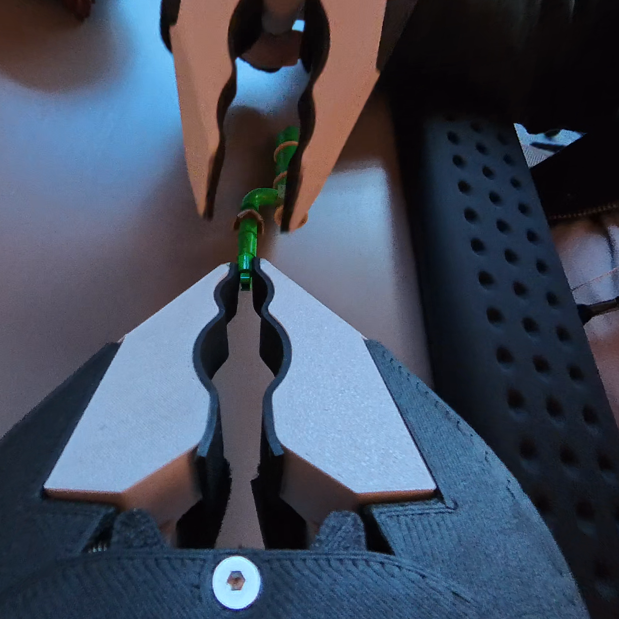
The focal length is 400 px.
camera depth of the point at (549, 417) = 21 centimetres
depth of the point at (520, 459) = 19 centimetres
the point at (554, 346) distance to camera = 23 centimetres
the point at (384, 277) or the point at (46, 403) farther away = the point at (384, 277)
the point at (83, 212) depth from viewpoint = 16 centimetres
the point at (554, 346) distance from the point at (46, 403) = 24 centimetres
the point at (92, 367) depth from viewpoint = 8 centimetres
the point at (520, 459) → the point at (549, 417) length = 3 centimetres
